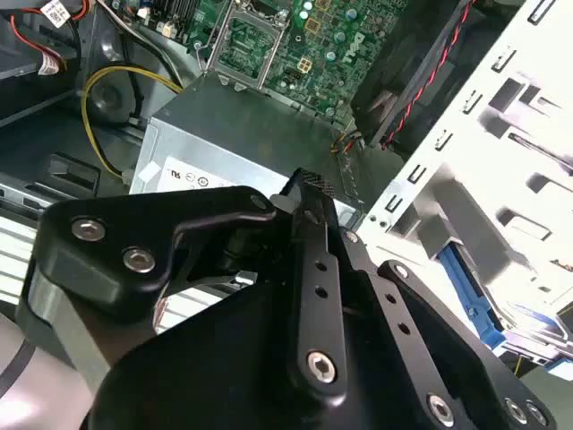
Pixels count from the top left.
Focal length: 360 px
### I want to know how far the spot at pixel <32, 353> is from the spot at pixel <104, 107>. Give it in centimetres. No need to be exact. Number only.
29

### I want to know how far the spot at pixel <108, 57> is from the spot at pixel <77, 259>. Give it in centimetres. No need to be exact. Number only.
32

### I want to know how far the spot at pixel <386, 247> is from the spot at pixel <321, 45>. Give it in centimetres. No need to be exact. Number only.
25

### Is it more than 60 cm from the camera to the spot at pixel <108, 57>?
No

